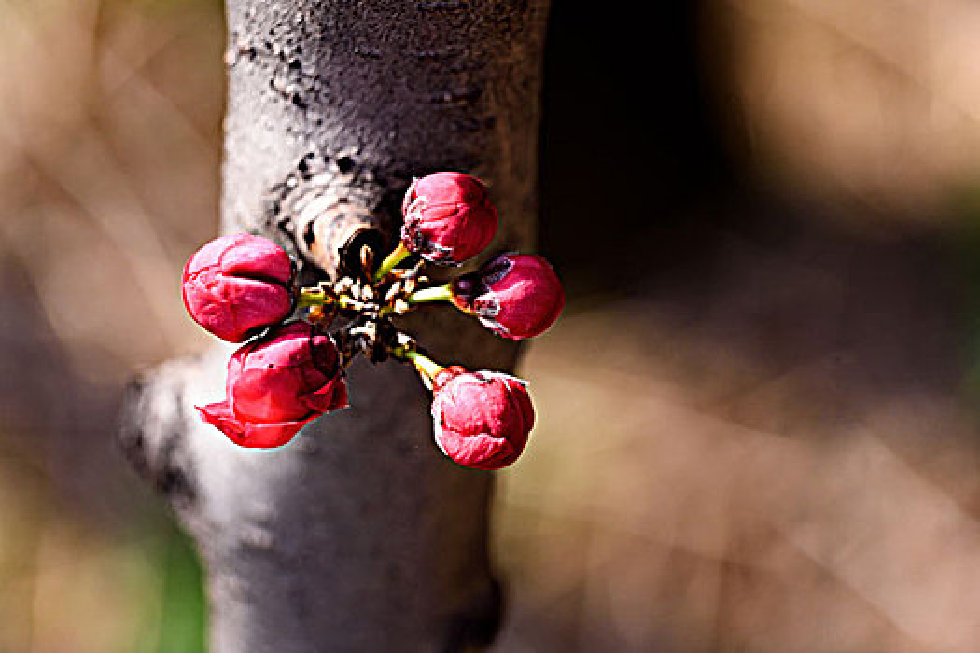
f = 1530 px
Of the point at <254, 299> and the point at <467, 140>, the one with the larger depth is the point at <467, 140>.
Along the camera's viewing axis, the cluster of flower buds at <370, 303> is 0.159 m out.
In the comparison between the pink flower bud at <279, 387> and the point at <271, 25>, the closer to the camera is the pink flower bud at <279, 387>.
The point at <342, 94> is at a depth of 0.175 m.
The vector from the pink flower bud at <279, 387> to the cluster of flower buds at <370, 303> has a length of 0.017 m.
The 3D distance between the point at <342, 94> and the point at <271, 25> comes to 0.011 m.
